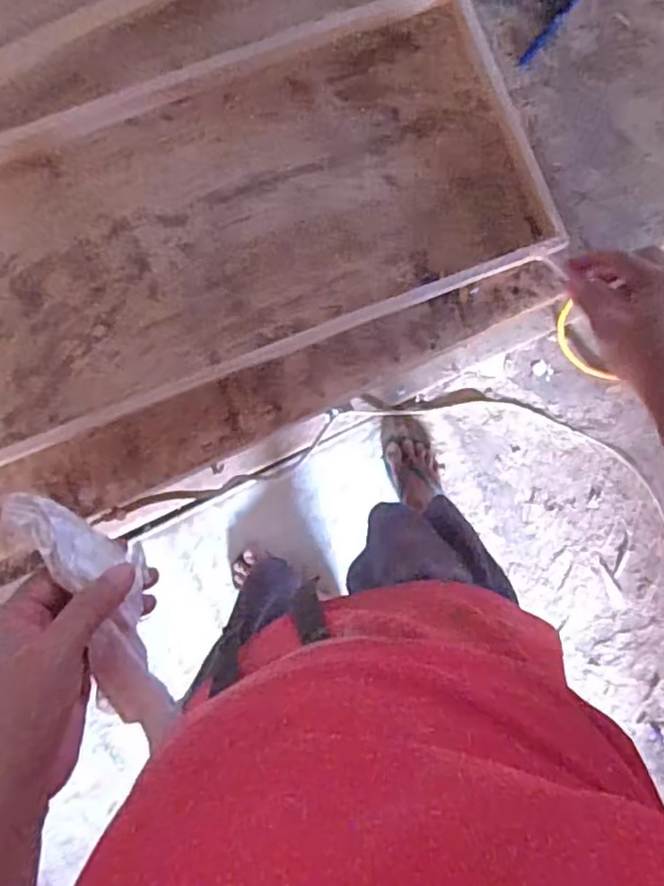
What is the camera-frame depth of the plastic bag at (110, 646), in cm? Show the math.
Opposite edges: (16, 493), (157, 748)
Real size parallel to the image plane ~ 19.3 cm
Size in the image = sqrt((157 - 16)**2 + (748 - 493)**2) = 291 px
Focal length ~ 650 px
Distance from the camera = focal length * real size / size in the image = 650 * 19.3 / 291 = 43.1 cm
